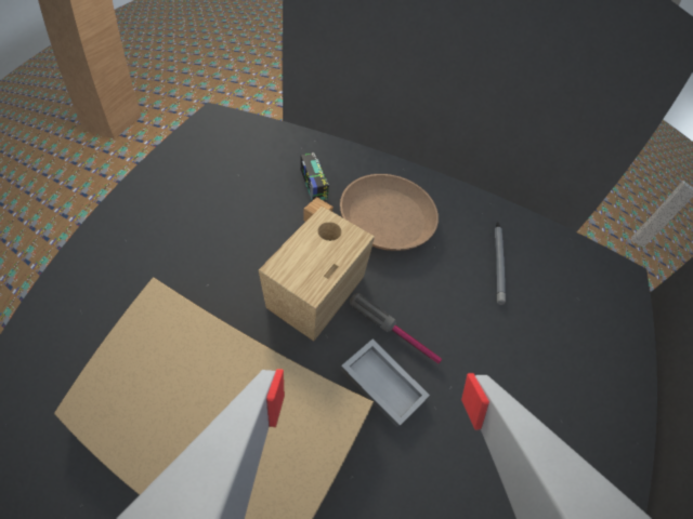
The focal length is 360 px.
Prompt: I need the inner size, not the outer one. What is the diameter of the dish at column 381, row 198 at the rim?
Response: 10.9cm.

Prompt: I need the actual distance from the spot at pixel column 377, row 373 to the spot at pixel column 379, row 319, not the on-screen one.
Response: 5.0cm.

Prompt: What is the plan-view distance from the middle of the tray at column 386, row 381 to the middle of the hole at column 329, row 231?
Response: 12.7cm.

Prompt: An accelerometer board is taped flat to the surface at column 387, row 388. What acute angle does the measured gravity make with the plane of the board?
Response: 90 degrees.

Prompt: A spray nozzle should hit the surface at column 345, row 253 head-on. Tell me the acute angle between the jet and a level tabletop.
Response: 90 degrees.

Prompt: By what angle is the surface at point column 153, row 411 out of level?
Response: 0 degrees.

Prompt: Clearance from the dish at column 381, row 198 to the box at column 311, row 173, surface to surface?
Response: 1.7cm.

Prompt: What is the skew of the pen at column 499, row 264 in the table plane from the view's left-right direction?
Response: 78 degrees.

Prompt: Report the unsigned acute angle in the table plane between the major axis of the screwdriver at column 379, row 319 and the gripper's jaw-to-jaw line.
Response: 36 degrees.

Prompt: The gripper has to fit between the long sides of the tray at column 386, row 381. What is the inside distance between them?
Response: 2.9cm.

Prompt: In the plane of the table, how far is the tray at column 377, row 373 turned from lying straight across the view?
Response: 47 degrees.

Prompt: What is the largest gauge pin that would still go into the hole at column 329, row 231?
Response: 2.1cm.

